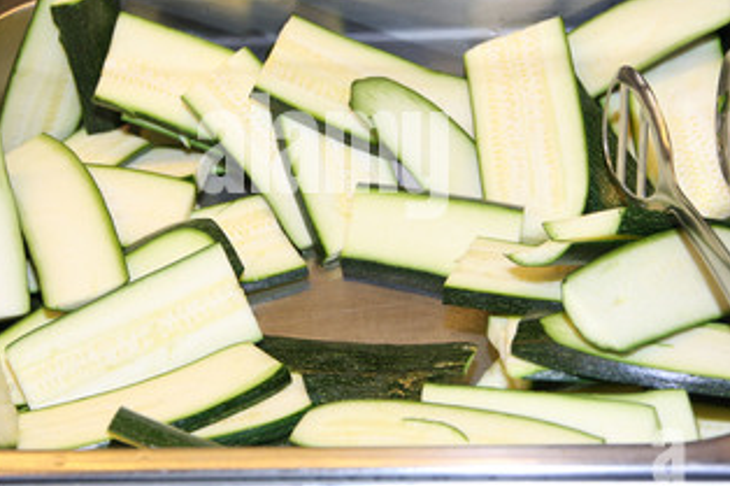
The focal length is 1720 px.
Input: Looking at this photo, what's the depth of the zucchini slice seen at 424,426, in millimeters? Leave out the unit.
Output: 560
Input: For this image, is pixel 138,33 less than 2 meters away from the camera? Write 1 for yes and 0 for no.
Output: 1
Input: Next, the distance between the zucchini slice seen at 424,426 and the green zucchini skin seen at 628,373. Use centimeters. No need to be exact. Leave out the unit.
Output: 7
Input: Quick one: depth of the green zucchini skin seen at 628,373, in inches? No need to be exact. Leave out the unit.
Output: 22
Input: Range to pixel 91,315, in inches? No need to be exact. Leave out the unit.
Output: 24
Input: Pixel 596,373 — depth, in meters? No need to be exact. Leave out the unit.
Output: 0.57
